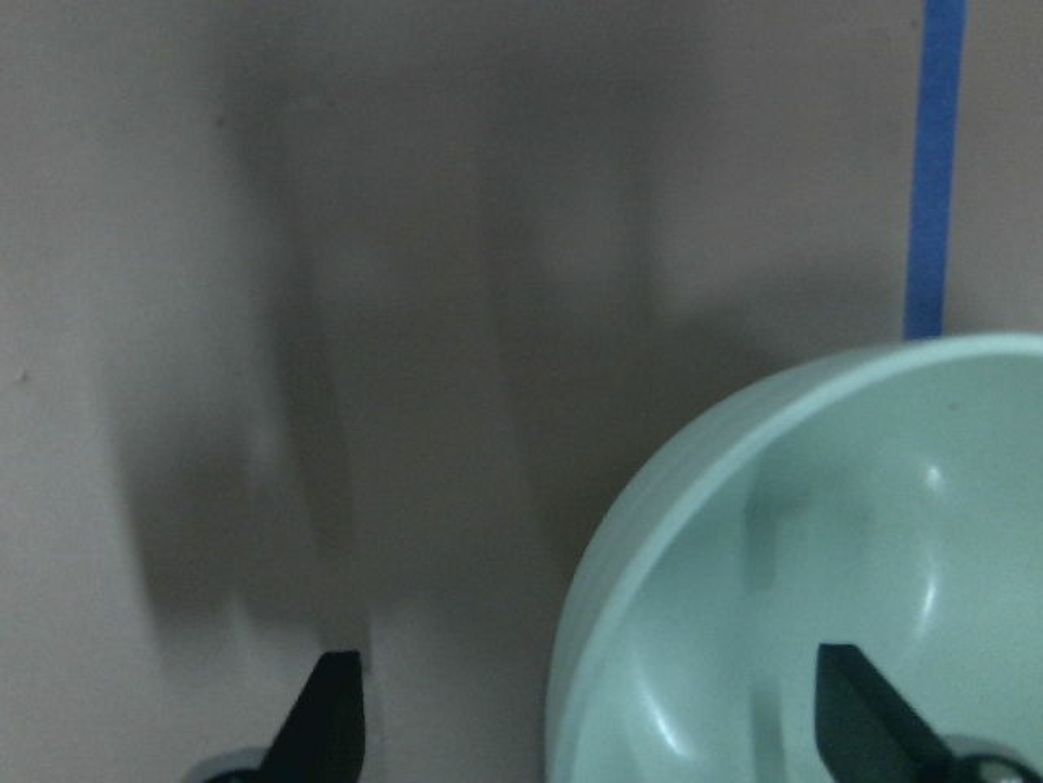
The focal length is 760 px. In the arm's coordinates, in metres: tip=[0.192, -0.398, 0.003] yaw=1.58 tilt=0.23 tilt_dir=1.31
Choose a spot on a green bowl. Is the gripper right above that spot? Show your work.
Green bowl: pixel (853, 501)
Going straight down, the gripper lands at: (584, 665)
Error right in the image ~ 0.063 m
Error up in the image ~ 0.029 m
Image right, in the arm's axes = (cos(yaw), sin(yaw)) = (cos(1.58), sin(1.58)) = (-0.009, 1.000)
Image up, in the arm's axes = (-sin(yaw), cos(yaw)) = (-1.000, -0.009)
Move = error right * image right + error up * image up = 0.063 * (-0.009, 1.000) + 0.029 * (-1.000, -0.009) = (-0.030, 0.063) m
Target = tip + move = (0.192, -0.398) + (-0.030, 0.063) = (0.162, -0.335) m
Distance to move = sqrt((-0.030)**2 + 0.063**2) = 0.070 m
Lined up (within 0.02 m)? 0.070 >= 0.02, so no
